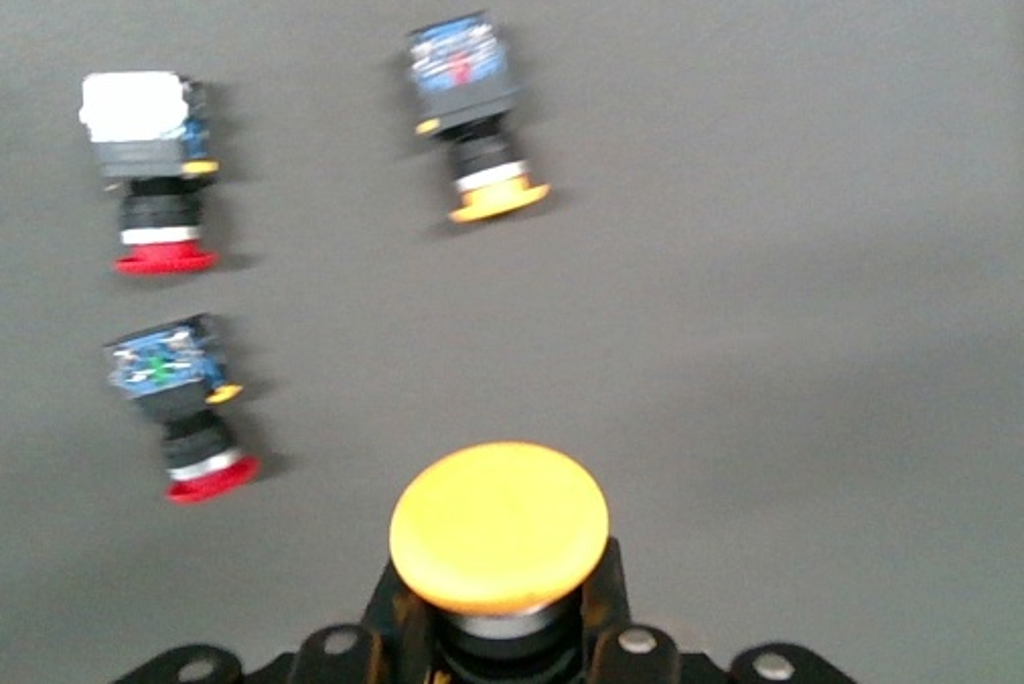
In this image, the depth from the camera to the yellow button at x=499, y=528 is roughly 13.4 centimeters.
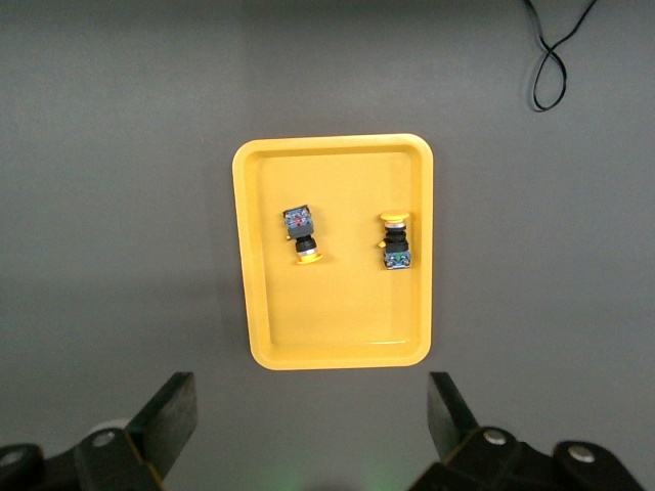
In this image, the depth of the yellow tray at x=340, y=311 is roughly 59.7 centimeters.
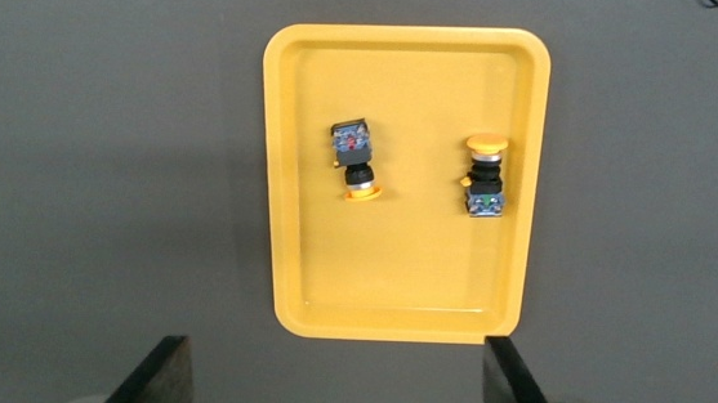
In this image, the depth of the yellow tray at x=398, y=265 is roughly 55.3 centimeters.
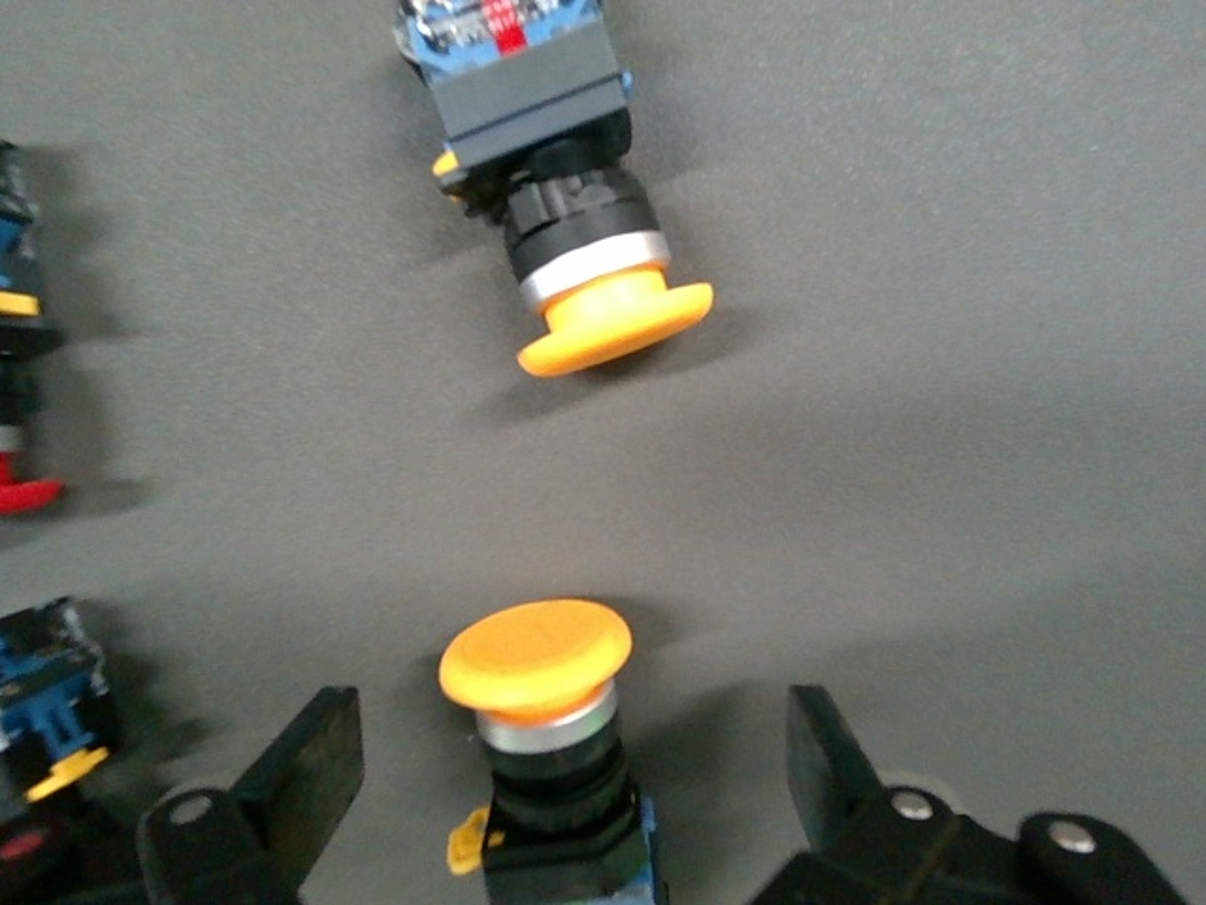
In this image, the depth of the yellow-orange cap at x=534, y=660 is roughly 14.1 centimeters.
